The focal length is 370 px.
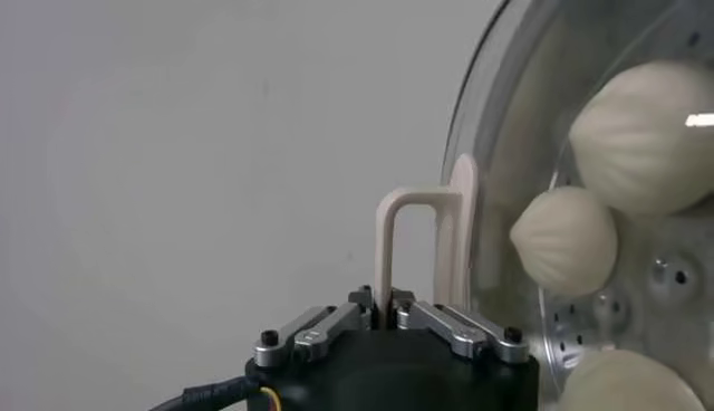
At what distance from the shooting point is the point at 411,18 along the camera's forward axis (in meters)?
0.486

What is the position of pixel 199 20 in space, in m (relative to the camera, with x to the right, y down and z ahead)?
(-0.214, -0.257, 0.494)

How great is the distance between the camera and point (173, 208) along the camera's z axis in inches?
21.03

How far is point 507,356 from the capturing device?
152mm

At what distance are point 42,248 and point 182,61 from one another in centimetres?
34.8

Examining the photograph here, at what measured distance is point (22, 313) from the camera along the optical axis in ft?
1.826

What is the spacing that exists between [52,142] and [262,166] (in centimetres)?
30.2

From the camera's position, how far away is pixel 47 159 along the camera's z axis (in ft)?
1.718

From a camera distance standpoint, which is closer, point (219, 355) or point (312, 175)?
point (312, 175)

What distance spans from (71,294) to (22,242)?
0.332 feet

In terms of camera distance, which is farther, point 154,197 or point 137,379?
point 137,379

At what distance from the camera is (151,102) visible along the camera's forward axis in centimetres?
51.1

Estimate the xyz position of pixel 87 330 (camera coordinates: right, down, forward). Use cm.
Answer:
(-41.7, 18.3, 56.4)

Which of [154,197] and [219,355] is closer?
[154,197]

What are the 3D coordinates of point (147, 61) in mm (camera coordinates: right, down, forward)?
(-288, -205, 503)

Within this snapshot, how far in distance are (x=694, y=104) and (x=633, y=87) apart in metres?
0.026

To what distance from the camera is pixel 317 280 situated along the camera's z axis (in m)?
0.549

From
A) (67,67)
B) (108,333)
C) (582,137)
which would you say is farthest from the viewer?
(108,333)

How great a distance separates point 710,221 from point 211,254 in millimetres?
539

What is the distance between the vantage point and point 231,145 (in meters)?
0.518

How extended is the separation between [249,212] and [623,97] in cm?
45.8

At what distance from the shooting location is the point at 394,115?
1.663 feet

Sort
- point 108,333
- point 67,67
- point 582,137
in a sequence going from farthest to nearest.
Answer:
point 108,333
point 67,67
point 582,137
